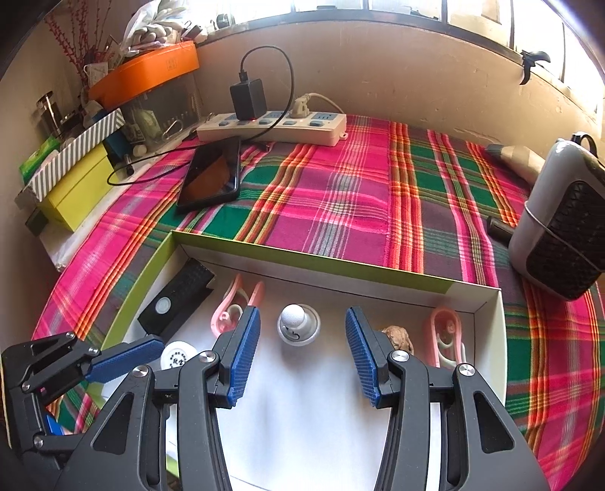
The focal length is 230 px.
- How far is the point at 438,94 beyond the point at 305,274 as seen from the camera? Answer in a sentence.
- The depth of the point at 438,94 minus the depth of the point at 305,274 comes out to 0.140 m.
- How far off is the point at 377,96 from whoever took this picture? Answer in a sentence.
- In this image, the depth of the point at 377,96 is roughly 0.346 m.
- how much behind the point at 412,220 is the point at 353,181
Answer in a sentence.
- Depth-wise, the point at 353,181 exceeds the point at 412,220 by 0.037 m.
- how much further is the point at 418,192 than the point at 285,453 from the cam
Answer in a sentence.
- Taking the point at 285,453 as the reference, the point at 418,192 is farther away by 0.124 m.
- Please compute the straight-line distance between the point at 353,181 and the point at 377,96. Answer in a sentence.
- Measured in 3D, the distance from the point at 353,181 to the point at 377,96 is 0.261 m.
